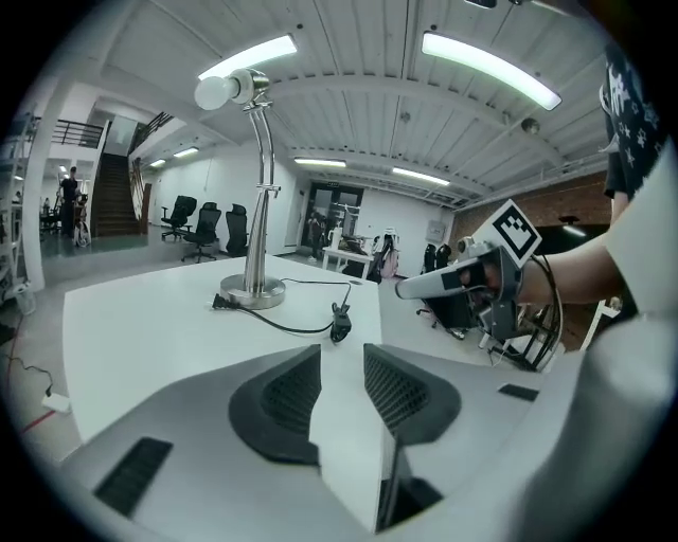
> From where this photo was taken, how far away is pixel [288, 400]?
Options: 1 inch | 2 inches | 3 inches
3 inches
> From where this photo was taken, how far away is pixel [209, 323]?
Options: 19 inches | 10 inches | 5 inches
10 inches
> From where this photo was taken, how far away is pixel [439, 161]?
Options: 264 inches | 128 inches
128 inches
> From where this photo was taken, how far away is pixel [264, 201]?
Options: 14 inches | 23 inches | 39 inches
14 inches
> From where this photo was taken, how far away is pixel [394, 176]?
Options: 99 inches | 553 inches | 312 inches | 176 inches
176 inches
